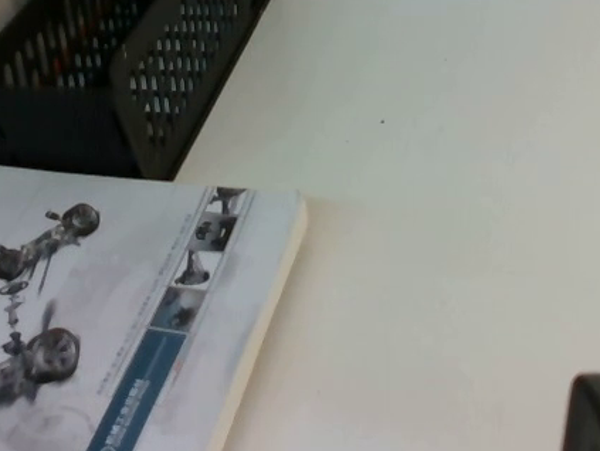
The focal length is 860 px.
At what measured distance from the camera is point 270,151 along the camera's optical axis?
538 mm

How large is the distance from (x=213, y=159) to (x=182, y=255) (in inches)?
4.28

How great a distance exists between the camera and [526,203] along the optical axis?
0.475m

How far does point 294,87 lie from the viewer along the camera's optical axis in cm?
58.0

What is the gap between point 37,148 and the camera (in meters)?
0.507

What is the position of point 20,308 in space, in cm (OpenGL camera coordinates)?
(-14.3, -4.2, -44.1)

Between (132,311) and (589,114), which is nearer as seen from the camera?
(132,311)

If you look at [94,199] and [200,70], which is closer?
[94,199]

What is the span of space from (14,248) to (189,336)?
128mm

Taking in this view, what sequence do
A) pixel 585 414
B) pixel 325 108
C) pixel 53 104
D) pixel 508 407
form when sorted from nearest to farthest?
pixel 585 414, pixel 508 407, pixel 53 104, pixel 325 108

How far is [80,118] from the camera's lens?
0.475 meters

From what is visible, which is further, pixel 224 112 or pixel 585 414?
pixel 224 112

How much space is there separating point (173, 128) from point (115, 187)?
0.061 meters

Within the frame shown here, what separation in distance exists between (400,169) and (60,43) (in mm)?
240

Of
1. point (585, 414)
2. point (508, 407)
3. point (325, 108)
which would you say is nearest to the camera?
point (585, 414)

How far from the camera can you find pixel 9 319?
43.7 centimetres

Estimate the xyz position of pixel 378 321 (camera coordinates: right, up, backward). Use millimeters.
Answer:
(39, -48, -436)

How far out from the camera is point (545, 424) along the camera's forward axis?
38.5 centimetres

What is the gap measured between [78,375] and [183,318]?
55 mm

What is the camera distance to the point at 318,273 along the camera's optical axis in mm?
463

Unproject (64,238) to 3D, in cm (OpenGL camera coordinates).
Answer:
(-12.9, -0.7, -47.2)

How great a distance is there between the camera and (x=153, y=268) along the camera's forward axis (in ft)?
1.464

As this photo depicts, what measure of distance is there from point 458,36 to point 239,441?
0.328 m
